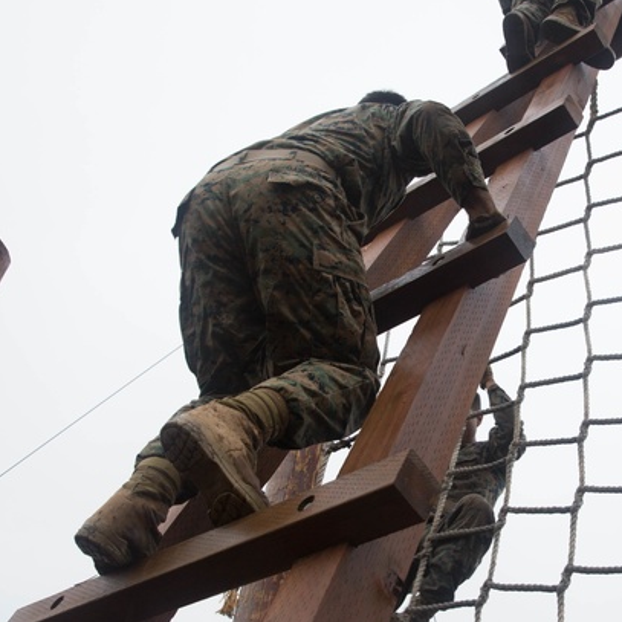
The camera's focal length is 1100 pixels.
Query: Which sits further from the lens, the tan combat boot seen at 220,456 or the surface at 286,312?
(1) the tan combat boot seen at 220,456
(2) the surface at 286,312
Result: 2
Query: Looking at this photo, is the surface at 303,612 farther from the camera than the surface at 245,214?
(1) Yes
(2) No
Result: 2
Query: Give the depth of the surface at 330,395 relative to the camera.
(1) 1.72 m
(2) 3.56 m
(3) 2.47 m
(4) 5.12 m
Result: 3
Query: Please compute the straight-line distance between the surface at 286,312 and the tan combat boot seen at 220,456.
(1) 2.60 m
(2) 1.54 m
(3) 0.91 m
(4) 0.54 m
Result: 4
